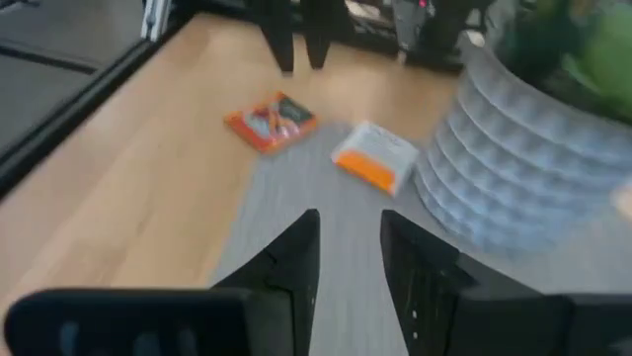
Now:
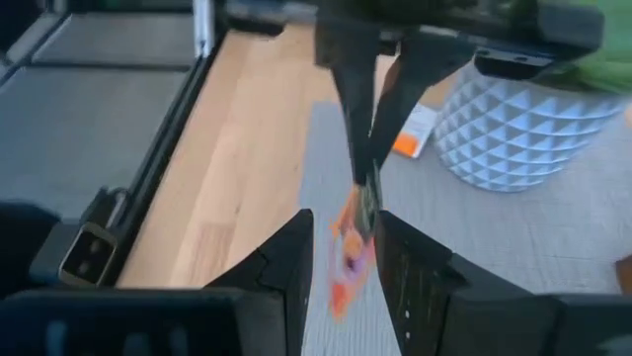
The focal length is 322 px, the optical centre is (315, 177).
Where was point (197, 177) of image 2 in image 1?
[94, 174]
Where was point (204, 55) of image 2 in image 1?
[150, 39]
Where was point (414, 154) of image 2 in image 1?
[390, 190]
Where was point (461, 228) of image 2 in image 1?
hidden
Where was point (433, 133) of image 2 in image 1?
[414, 167]
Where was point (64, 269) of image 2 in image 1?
out of view
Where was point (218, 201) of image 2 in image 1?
[115, 210]
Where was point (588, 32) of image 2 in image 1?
moved
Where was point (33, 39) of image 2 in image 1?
out of view
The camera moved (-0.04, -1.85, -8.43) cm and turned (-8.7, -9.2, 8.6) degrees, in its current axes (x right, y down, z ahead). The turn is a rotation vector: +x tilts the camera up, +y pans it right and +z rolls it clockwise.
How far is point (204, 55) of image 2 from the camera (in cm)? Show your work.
Match in image 1: (150, 39)
Lens distortion: small
Corrected for the turn = (150, 39) rotated by (8.7, 9.2, -8.6) degrees = (180, 13)
Disparity in y = 13 - 55 = -42 px
Pixels from centre = 13 - 177 = -164 px
Depth = (focal length * move down - pixels from centre * move ahead) / disparity = (322 * (-1.85) - (-164) * (-8.43)) / (-42) = (-595.7 - 1382.52) / (-42) = -1978.22 / (-42) = 47.1 cm
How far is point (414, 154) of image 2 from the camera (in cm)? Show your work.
Match in image 1: (390, 190)
Lens distortion: small
Corrected for the turn = (390, 190) rotated by (8.7, 9.2, -8.6) degrees = (445, 124)
Disparity in x = 445 - 414 = 31 px
Pixels from centre = 445 - 315 = 130 px
Depth = (focal length * move right - pixels from centre * move ahead) / disparity = (322 * (-0.04) - 130 * (-8.43)) / 31 = (-12.88 - (-1095.9)) / 31 = 1083.02 / 31 = 34.9 cm
